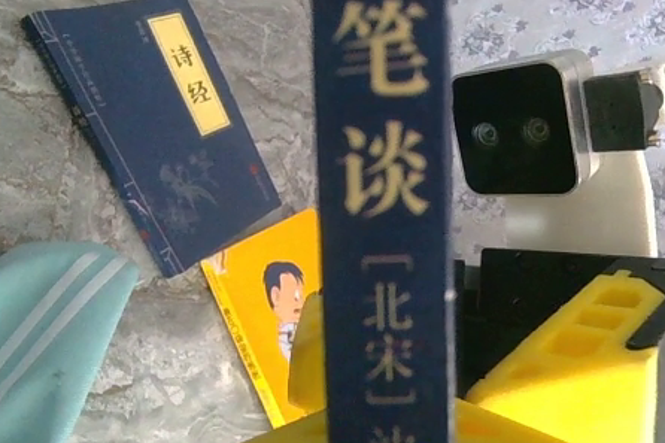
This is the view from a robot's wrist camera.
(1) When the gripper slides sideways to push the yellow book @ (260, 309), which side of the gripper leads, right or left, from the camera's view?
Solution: Left
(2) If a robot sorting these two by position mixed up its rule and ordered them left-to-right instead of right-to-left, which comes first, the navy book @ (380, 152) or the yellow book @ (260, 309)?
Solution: The yellow book
